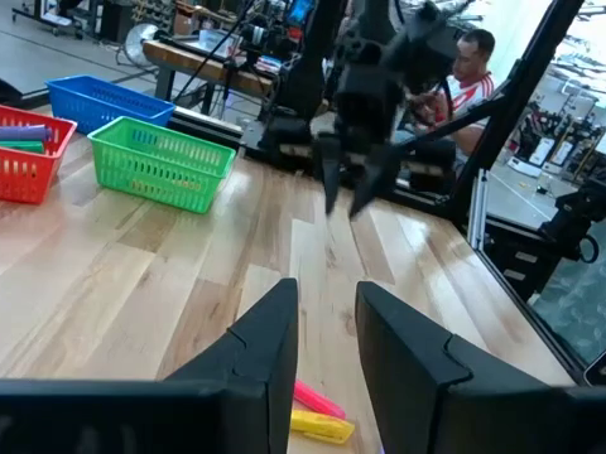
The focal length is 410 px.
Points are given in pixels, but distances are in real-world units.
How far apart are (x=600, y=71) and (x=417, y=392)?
151.69 inches

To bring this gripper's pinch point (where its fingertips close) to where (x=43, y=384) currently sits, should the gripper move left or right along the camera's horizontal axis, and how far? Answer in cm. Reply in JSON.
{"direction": "left", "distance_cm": 3.1}

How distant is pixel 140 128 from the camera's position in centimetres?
53.1

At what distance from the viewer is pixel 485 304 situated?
1.702 ft

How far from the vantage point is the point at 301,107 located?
27.06 inches

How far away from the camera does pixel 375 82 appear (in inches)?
15.23

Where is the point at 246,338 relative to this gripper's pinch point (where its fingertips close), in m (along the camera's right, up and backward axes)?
(-0.018, 0.001, 0.039)

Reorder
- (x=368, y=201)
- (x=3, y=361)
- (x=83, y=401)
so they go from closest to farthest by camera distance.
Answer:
(x=83, y=401) → (x=3, y=361) → (x=368, y=201)

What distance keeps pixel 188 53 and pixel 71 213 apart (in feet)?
2.197

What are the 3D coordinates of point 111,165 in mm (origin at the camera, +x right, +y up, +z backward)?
(-211, 67, -446)

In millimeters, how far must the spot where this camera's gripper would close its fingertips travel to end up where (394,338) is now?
33

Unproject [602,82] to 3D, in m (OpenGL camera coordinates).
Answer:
(2.187, 1.055, -2.997)

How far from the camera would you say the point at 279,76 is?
690mm

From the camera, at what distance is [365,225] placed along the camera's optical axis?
0.626m

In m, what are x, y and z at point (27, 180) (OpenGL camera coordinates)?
(-0.255, 0.043, -0.372)

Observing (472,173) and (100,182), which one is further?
(472,173)

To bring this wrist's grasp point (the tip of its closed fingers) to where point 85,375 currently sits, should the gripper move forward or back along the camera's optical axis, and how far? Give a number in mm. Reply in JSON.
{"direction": "forward", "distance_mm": 141}

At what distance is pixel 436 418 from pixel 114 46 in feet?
15.312

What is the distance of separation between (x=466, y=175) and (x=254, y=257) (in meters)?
0.486

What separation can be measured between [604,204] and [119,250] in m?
0.808

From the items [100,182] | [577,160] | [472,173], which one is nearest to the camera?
[100,182]

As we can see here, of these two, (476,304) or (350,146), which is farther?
(476,304)

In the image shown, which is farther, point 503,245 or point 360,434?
point 503,245

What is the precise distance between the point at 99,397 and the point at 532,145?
3.779 meters

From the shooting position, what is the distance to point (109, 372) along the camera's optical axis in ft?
0.848

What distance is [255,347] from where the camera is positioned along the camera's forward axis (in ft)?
0.222

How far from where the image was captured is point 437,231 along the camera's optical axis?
0.710 meters
